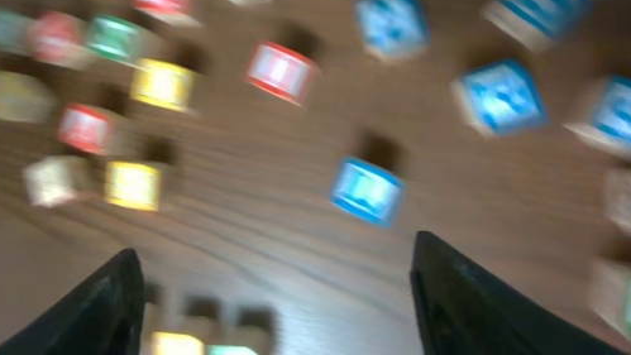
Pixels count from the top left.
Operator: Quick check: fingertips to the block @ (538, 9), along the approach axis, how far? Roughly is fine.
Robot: approximately 6 inches
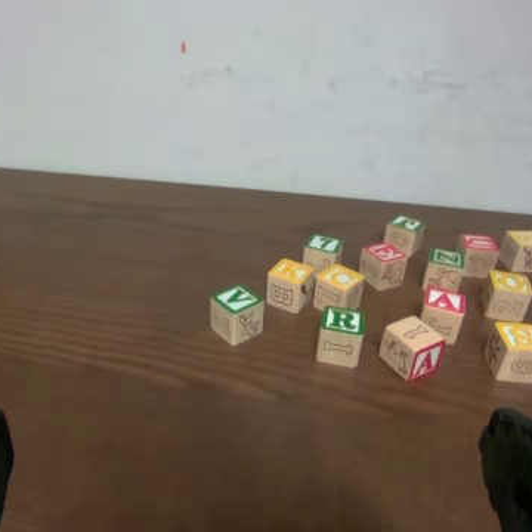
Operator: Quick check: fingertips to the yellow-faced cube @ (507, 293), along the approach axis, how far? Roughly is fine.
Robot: approximately 10 inches
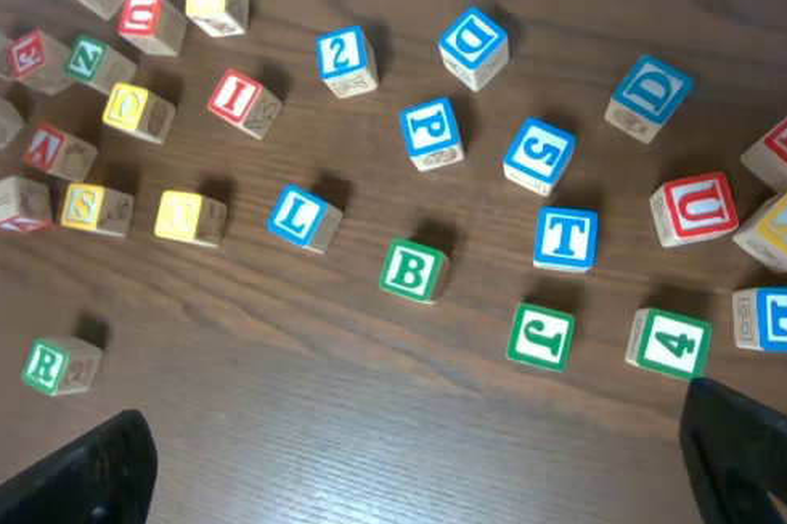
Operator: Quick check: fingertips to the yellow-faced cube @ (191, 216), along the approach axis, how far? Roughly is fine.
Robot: approximately 9 inches
